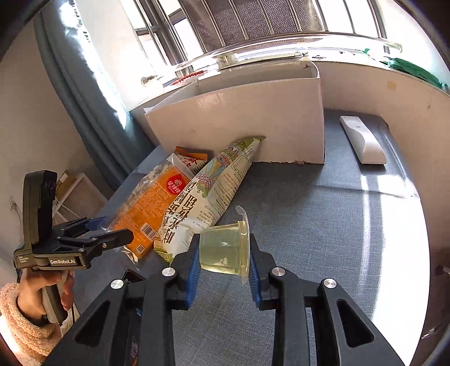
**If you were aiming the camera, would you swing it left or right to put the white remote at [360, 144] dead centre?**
right

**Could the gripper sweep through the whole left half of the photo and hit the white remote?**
no

